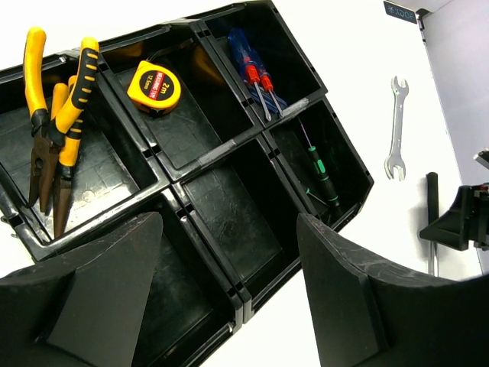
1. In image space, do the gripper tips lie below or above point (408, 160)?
below
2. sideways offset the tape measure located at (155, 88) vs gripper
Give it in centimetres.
9.3 to the left
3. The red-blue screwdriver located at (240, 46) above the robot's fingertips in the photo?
yes
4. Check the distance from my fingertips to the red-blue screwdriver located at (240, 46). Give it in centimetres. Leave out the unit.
32.1
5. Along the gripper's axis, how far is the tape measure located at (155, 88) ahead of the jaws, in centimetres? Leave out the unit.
22.6
